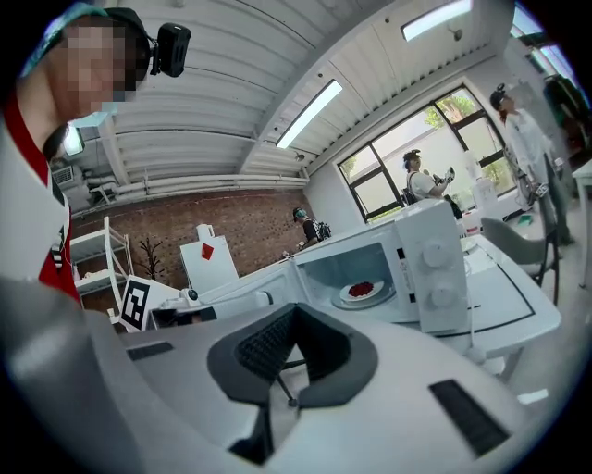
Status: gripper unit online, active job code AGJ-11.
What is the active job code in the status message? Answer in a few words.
AGJ-11
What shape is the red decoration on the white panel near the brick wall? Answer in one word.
Diamond
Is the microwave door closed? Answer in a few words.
No, it is open.
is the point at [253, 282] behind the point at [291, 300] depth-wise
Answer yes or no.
no
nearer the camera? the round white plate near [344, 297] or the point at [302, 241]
the round white plate near [344, 297]
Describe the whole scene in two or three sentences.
A fisheye view shows a bright room with a white ribbed ceiling, long ceiling lights, a brick wall and large windows. In front of the dark gripper jaws, an open white microwave holds a plate with something red on it. Several people wearing head-mounted gear are around the room, including one close by on the left whose face is blurred.
